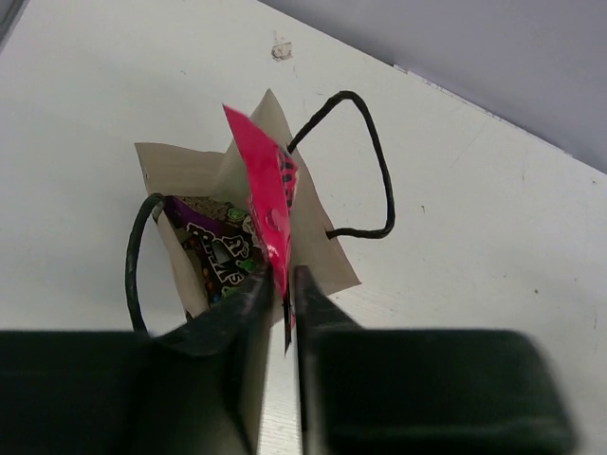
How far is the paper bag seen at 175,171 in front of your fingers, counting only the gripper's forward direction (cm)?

9.1 centimetres

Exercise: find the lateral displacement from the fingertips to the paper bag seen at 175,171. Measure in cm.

left 6.9 centimetres

